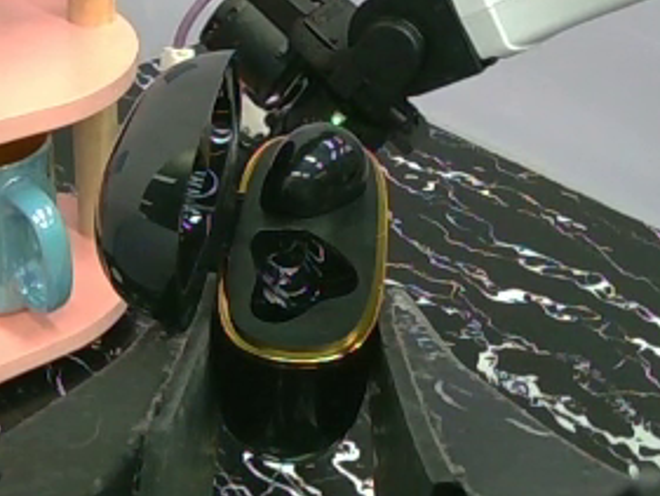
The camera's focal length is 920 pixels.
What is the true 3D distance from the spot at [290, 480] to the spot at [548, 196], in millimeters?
403 mm.
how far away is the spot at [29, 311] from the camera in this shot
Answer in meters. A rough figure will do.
0.59 m.
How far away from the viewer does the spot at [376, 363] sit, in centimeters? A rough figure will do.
12 cm.
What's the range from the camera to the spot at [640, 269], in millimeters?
758 mm.
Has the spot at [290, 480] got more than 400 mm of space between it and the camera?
Yes.
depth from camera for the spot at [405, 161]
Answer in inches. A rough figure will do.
34 in.
